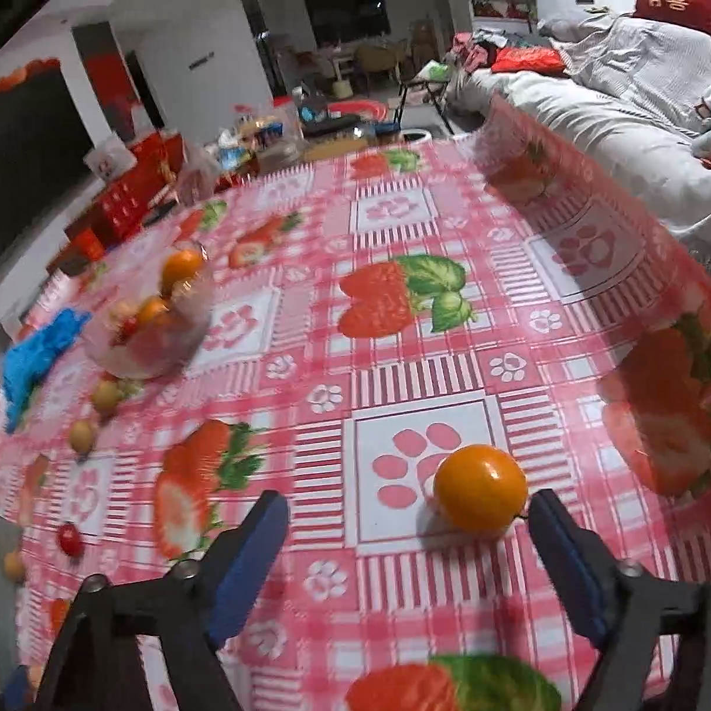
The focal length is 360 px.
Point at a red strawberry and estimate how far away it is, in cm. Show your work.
Position in the image: (381, 315)
Opposite edges: (338, 327), (410, 307)
Span in the image = sqrt((410 - 338)^2 + (327 - 307)^2) = 75 px
Real span: about 4.6 cm
Distance from the camera = focal length * real span / span in the image = 360 * 4.6 / 75 = 22.1 cm
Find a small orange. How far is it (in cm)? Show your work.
Position in the image: (479, 482)
Opposite edges: (434, 488), (526, 488)
Span in the image = 526 - 434 = 92 px
Real span: about 3.5 cm
Distance from the camera = focal length * real span / span in the image = 360 * 3.5 / 92 = 13.7 cm
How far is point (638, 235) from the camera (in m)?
0.163
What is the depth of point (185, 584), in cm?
6.2
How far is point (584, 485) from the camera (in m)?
0.143
